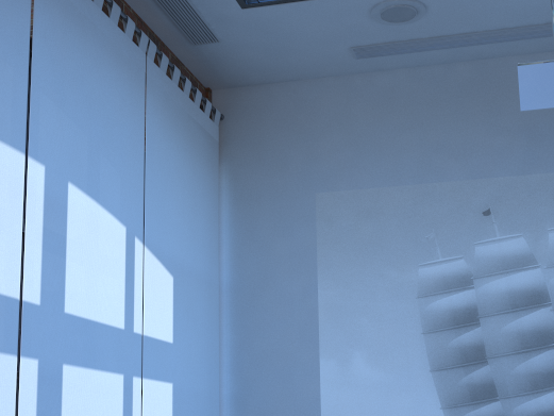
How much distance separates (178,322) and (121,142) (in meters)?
1.28

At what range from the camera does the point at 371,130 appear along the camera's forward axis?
6926 millimetres

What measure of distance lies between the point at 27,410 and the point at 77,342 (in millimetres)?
573

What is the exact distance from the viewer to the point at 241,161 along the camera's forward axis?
714 centimetres

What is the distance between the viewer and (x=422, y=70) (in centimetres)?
693

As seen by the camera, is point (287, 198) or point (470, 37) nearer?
point (470, 37)

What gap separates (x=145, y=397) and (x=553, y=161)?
3227 millimetres

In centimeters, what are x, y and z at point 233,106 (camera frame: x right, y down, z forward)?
(-33, -77, 727)

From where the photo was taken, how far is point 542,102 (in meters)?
5.30

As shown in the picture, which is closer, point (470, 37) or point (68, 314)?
point (68, 314)

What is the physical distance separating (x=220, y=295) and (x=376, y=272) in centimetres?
117

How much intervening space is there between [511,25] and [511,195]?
3.79 feet

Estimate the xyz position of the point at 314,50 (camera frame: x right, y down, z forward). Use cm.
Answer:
(26, -110, 666)

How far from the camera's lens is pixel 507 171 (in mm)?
6580

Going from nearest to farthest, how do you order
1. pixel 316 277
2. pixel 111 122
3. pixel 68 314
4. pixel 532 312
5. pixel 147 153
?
pixel 68 314 < pixel 111 122 < pixel 147 153 < pixel 532 312 < pixel 316 277

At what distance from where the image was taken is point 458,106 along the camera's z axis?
6794 mm

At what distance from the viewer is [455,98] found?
6.81 m

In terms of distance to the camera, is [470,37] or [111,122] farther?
[470,37]

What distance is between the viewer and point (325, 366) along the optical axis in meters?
6.59

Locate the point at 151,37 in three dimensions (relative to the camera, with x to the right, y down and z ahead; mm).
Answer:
(-822, -1114, 6311)

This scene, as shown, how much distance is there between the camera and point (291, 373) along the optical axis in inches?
261

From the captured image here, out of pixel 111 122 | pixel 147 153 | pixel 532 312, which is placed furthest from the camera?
pixel 532 312

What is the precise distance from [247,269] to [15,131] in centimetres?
289
